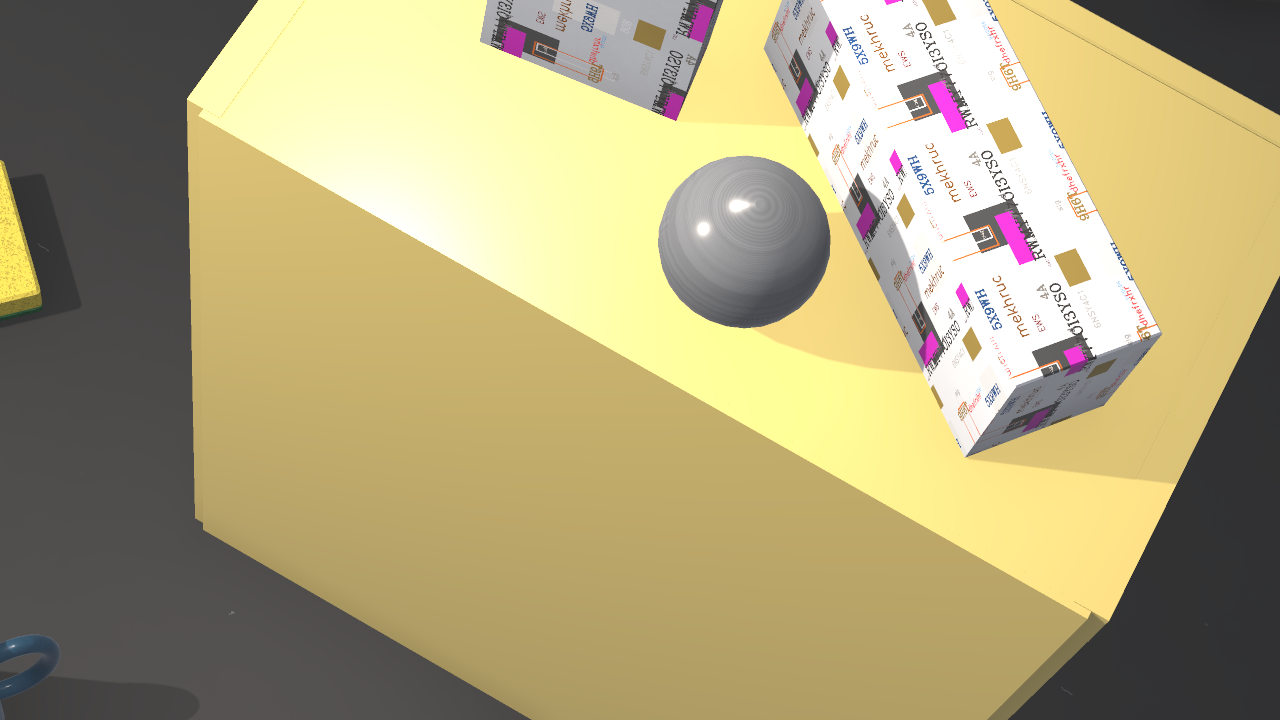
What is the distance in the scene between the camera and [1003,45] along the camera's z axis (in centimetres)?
105.5

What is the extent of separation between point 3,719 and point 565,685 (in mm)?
305

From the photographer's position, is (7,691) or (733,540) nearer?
(733,540)

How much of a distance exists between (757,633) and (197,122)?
351 mm

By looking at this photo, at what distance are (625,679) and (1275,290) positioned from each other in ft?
1.81

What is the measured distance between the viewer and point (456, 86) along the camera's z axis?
1098 mm

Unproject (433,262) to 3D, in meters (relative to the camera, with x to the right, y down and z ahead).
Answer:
(-0.082, -0.039, 1.080)

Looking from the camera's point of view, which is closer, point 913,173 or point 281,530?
point 913,173

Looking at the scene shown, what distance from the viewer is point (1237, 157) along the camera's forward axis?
113.8 cm

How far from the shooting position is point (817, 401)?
106.8 centimetres

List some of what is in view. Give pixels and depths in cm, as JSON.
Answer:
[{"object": "ball", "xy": [744, 241], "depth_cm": 101.9}]

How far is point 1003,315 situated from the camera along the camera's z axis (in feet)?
3.31

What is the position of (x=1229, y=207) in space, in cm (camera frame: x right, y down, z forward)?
(24.4, -6.3, 112.8)

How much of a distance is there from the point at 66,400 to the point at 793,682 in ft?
1.67

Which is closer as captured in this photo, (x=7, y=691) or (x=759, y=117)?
(x=759, y=117)

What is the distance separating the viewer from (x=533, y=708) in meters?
1.51

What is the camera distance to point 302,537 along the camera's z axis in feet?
4.79

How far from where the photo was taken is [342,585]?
149.5 cm
